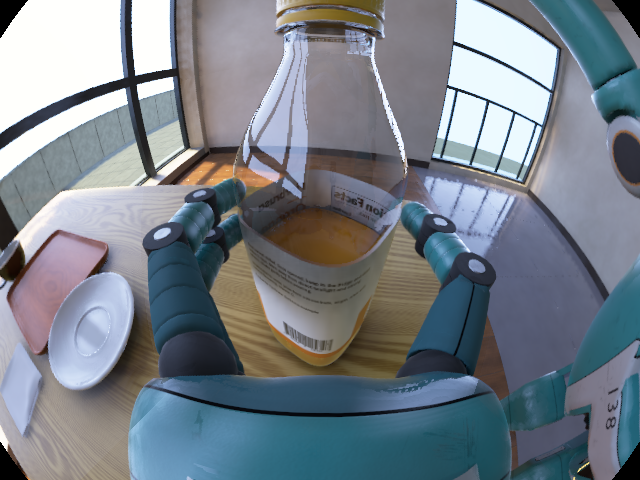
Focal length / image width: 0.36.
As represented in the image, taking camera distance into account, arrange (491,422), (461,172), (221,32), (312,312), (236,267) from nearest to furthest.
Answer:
1. (491,422)
2. (312,312)
3. (236,267)
4. (221,32)
5. (461,172)

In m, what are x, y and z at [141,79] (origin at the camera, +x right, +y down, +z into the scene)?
(-1.698, -1.527, 1.300)

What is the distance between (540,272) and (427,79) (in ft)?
6.964

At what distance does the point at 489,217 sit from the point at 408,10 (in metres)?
2.221

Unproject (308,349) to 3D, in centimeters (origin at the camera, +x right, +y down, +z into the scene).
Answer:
(-0.8, 7.6, 14.5)

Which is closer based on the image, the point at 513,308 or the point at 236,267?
the point at 236,267

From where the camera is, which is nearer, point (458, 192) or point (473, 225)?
point (473, 225)

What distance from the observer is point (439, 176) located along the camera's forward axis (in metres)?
2.317

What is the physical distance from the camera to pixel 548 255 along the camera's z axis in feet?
4.488

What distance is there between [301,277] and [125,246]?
347 millimetres

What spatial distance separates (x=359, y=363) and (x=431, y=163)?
9.127 feet

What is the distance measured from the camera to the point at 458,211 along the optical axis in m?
1.772

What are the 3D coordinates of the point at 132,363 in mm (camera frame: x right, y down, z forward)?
(-186, 123, 148)

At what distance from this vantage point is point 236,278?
242 millimetres

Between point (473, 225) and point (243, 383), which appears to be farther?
point (473, 225)

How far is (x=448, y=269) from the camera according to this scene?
0.084m

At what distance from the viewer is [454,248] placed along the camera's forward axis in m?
0.087

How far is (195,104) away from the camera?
82.26 inches

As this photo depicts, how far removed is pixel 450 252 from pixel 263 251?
0.082 meters

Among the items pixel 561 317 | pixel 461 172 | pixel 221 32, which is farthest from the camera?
pixel 461 172

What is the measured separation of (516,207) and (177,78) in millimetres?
4253

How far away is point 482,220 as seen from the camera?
169.6 centimetres

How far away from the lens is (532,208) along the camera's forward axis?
2.020 metres
